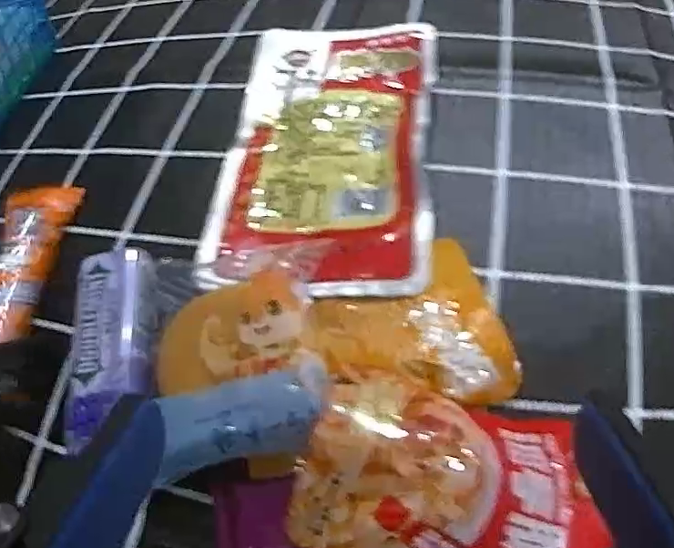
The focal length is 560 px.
Of the spot at (180, 163) and the red bag near (483, 504), which one is farther from the camera?
the spot at (180, 163)
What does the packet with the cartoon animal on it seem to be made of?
It seems to be made of thin, glossy plastic film.
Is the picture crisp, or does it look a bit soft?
It looks rather soft and blurry, with bright glare on the shiny packets.
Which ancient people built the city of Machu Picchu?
Machu Picchu was built by the Inca.
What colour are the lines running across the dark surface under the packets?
The lines are white.
What's the 3D distance the spot at (151, 143) to the red bag near (483, 504)?
0.220 m
Answer this for the image: the spot at (258, 547) closer to the camera than the spot at (530, 269)? (yes/no)
yes
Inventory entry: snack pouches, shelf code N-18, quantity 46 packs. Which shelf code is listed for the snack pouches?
N-18
